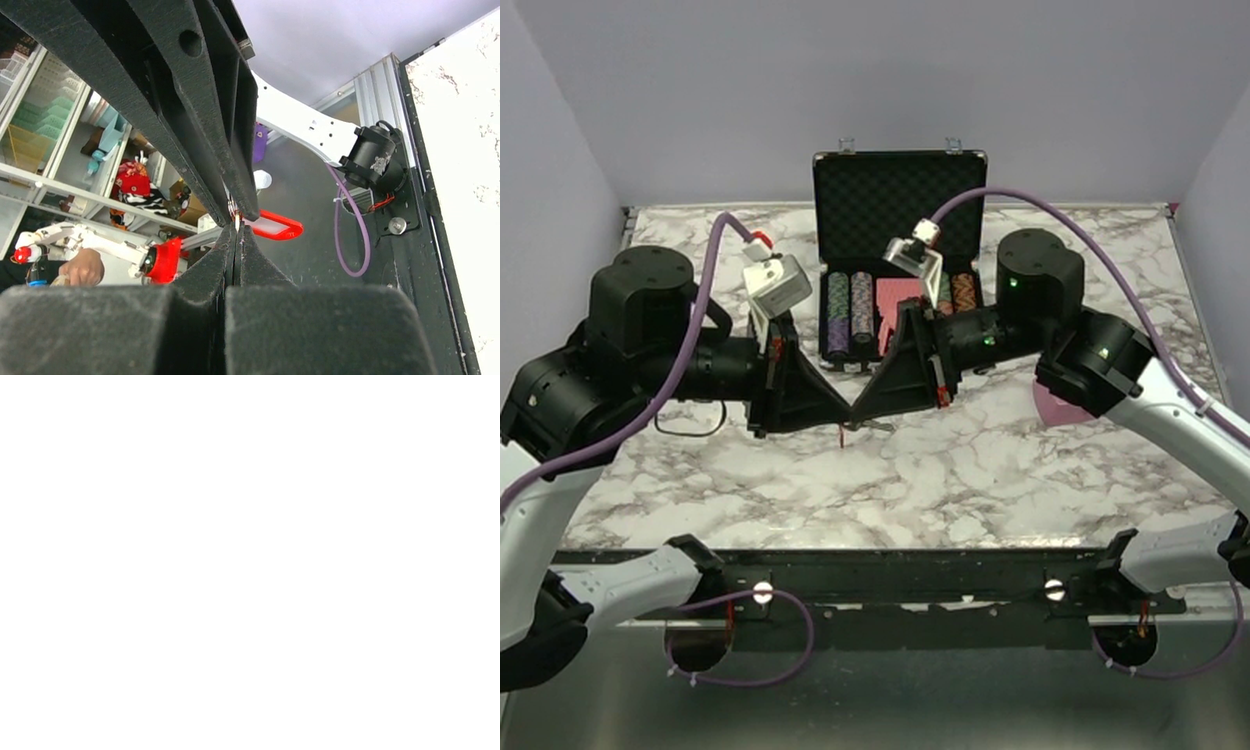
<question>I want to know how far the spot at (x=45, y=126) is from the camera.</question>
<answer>Roughly 1.81 m</answer>
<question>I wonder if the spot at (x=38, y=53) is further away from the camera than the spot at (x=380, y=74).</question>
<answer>Yes</answer>
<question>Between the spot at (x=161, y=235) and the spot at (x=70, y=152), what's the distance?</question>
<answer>Roughly 0.88 m</answer>
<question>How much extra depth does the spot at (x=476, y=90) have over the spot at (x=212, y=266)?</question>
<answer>Roughly 0.40 m</answer>
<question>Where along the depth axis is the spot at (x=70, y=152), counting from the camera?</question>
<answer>Roughly 2.16 m</answer>
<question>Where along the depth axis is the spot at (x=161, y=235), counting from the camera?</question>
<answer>Roughly 2.34 m</answer>
